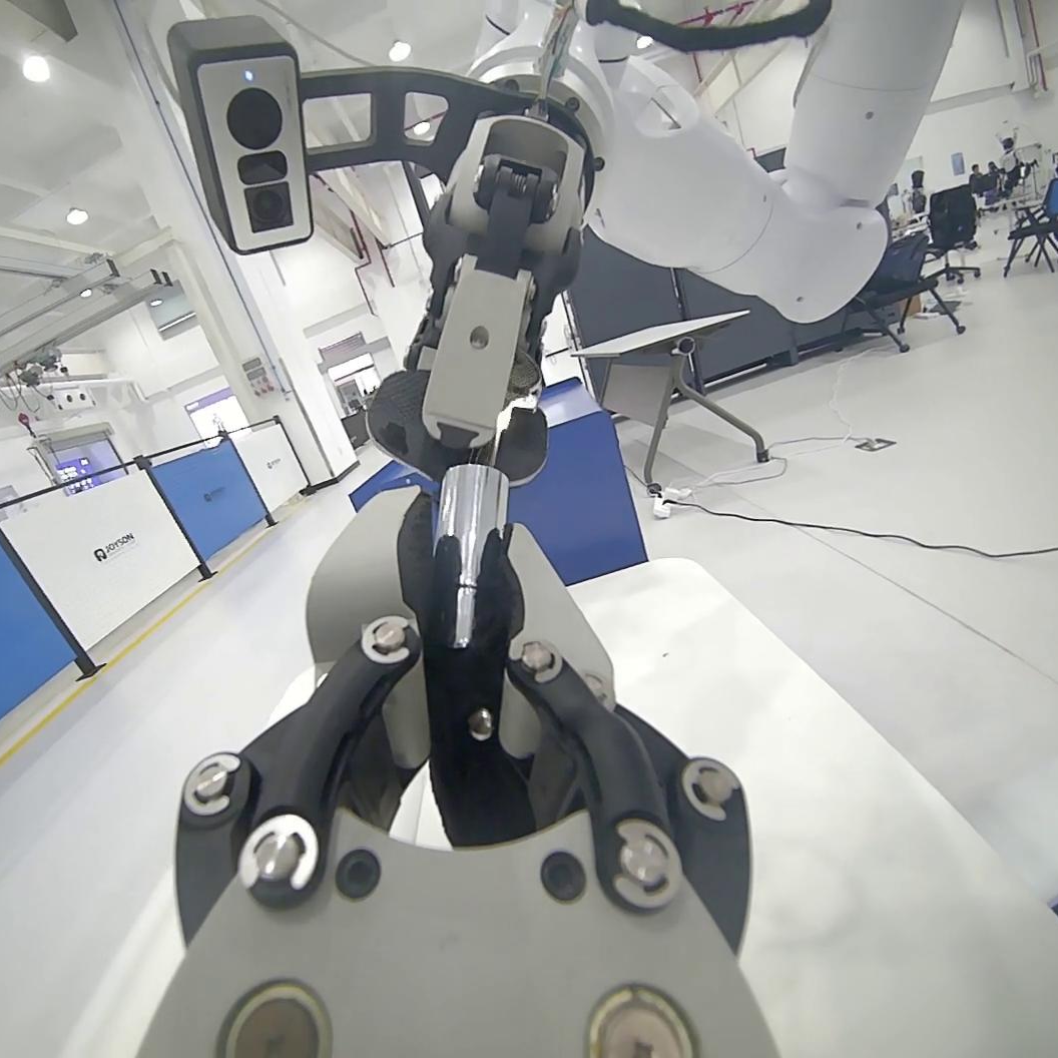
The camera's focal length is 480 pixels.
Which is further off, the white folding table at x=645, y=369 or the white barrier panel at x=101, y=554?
the white barrier panel
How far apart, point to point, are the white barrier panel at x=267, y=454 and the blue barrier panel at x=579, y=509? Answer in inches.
234.2 inches
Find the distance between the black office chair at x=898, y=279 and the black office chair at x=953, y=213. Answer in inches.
43.1 inches
